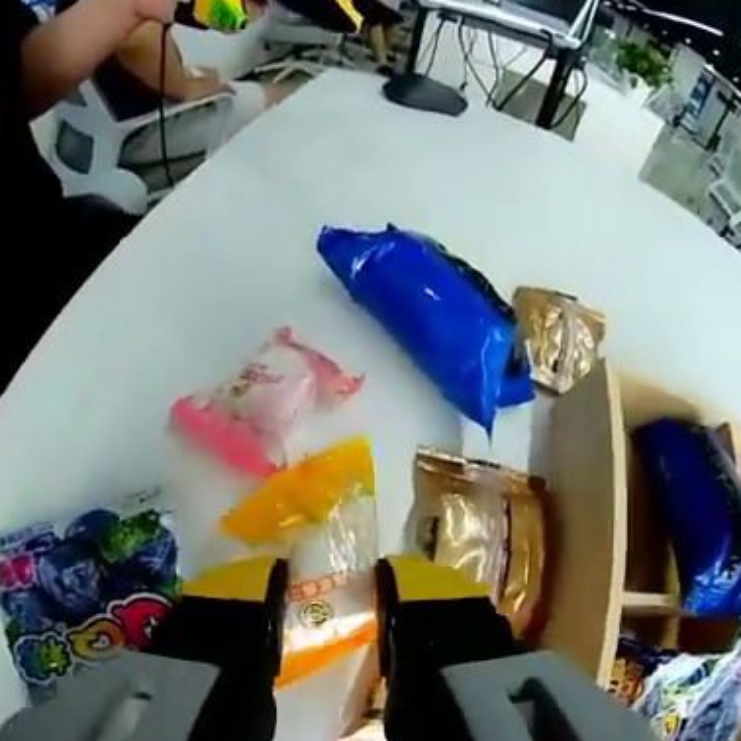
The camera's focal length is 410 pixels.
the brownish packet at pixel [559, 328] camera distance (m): 0.207
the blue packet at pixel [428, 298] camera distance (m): 0.162
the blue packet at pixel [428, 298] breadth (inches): 1.8
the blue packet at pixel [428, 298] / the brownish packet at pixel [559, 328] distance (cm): 10.0
